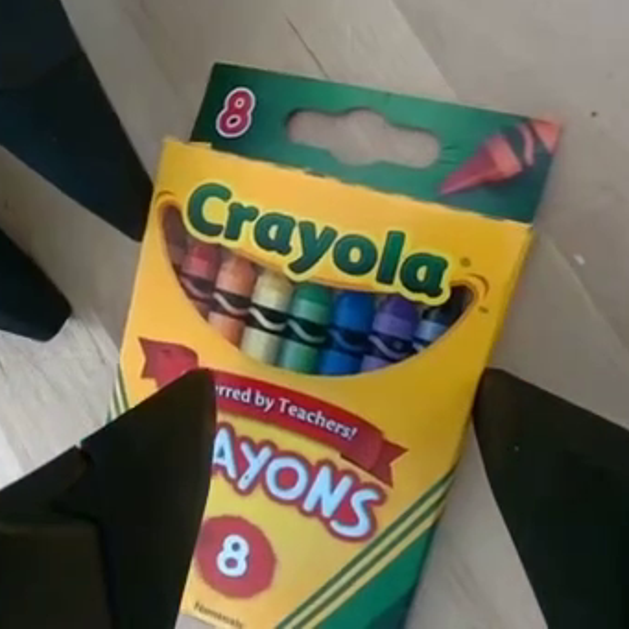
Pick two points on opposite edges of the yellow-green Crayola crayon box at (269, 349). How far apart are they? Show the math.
True size ~ 6.9 cm
Edge pixels: (130, 318), (472, 394)
Size in pixels = sqrt((472 - 130)**2 + (394 - 318)**2) = 350 px
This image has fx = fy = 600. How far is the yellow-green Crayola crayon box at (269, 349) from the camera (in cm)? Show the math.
Depth = focal length * true size / size in pixels = 600 * 6.9 / 350 = 11.8 cm
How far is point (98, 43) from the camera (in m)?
0.139
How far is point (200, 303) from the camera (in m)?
0.118
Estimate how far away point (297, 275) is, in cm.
11.1
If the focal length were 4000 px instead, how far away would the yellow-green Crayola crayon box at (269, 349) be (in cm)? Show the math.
Depth = focal length * true size / size in pixels = 4000 * 6.9 / 350 = 78.9 cm
